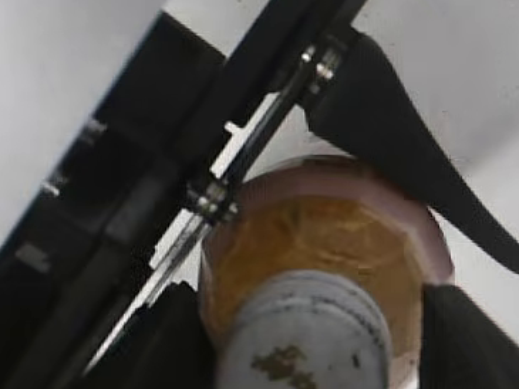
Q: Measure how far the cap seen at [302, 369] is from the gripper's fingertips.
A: 0.8 cm
